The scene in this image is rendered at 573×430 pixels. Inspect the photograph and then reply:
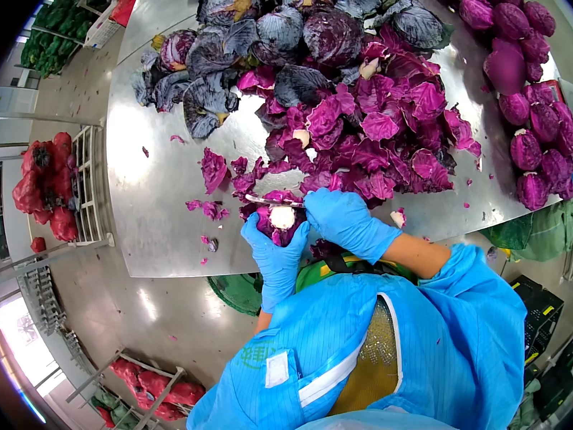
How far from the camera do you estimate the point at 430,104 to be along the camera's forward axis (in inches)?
12.16

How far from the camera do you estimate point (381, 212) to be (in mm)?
409

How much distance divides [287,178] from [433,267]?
1.022 ft

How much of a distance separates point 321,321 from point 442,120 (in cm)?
40.4

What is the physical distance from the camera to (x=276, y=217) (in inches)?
13.23

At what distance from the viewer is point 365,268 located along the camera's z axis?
351mm

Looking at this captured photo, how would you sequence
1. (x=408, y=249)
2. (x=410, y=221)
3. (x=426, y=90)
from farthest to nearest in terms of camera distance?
(x=410, y=221) > (x=426, y=90) > (x=408, y=249)

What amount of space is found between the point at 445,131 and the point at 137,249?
81.5cm

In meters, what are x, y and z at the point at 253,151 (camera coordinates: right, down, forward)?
(-0.070, -0.131, 0.439)

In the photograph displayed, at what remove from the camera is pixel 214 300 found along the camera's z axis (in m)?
1.462

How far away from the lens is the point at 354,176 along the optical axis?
1.261 feet

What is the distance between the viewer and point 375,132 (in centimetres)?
34.2

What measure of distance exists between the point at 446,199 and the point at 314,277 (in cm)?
32.3

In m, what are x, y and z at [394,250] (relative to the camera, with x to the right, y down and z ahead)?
(0.154, 0.051, 0.287)

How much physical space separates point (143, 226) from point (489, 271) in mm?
739

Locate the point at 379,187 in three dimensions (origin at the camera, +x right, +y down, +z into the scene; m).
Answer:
(0.173, -0.050, 0.381)

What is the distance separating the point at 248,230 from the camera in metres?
0.363

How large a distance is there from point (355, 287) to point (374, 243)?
7.7cm

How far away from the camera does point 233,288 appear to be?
1.387m

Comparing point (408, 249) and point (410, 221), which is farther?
point (410, 221)

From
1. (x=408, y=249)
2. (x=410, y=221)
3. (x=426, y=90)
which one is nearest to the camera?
(x=408, y=249)

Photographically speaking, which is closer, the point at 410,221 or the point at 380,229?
the point at 380,229
